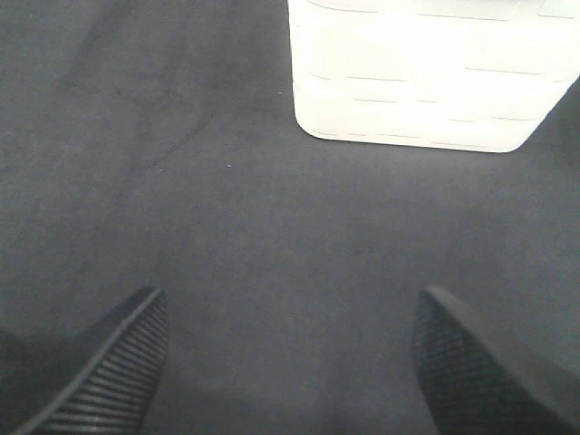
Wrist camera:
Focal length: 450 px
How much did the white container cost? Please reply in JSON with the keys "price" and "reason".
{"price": null, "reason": "The photo can't show what the container cost."}
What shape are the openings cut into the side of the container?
They are long, thin horizontal slits.
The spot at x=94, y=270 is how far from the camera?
13.8 inches
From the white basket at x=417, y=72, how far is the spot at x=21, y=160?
13.6 inches
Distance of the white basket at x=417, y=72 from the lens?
13.3 inches
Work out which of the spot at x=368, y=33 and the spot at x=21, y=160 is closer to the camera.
the spot at x=368, y=33
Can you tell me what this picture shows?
A white slotted container sits at the top of the view on a dark, lightly speckled surface, with two blurry, ridged gripper fingers in the lower corners.
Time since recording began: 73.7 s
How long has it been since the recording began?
It has been 73.7 seconds since the recording began.
